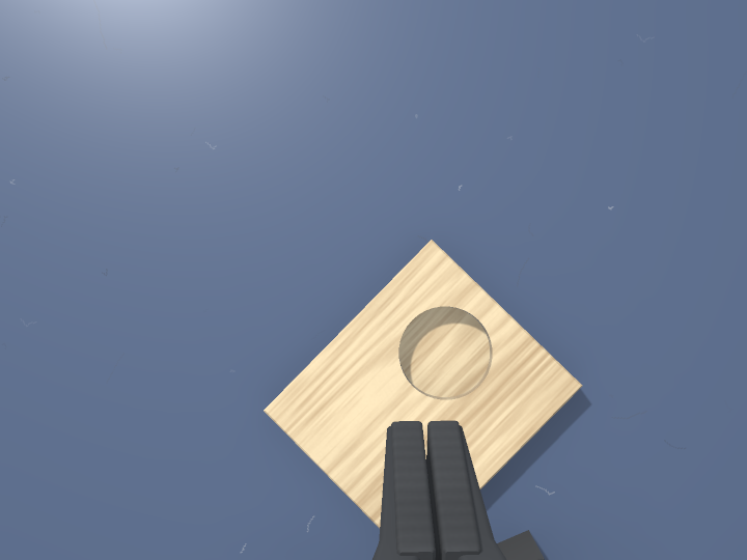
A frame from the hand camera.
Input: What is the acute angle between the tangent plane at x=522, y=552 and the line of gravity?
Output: 0 deg
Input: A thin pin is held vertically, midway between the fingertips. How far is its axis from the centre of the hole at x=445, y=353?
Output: 1.9 cm
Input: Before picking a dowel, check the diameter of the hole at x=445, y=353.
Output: 2.8 cm
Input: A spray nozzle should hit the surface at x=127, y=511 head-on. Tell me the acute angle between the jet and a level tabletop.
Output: 90 deg
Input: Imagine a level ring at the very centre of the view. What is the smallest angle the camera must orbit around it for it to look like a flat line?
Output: 86 deg
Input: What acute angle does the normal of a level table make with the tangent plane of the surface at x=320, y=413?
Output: 90 deg
